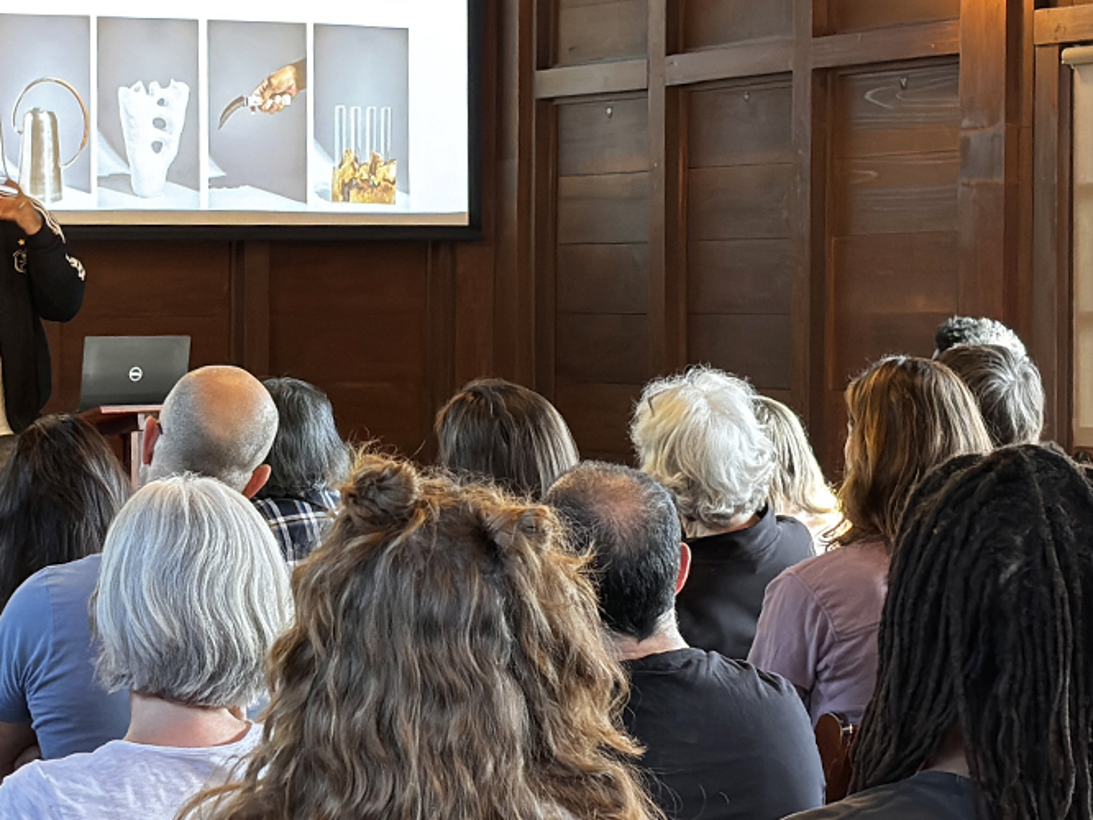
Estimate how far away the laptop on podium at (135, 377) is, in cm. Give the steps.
Opposite edges: (80, 371), (189, 369)
True size ≈ 29.0 cm
Size in the image = √((189 − 80)² + (371 − 369)²) = 109 px
Focal length ≈ 2420 px
Depth = focal length × true size ÷ size in the image = 2420 × 29.0 ÷ 109 = 643.9 cm
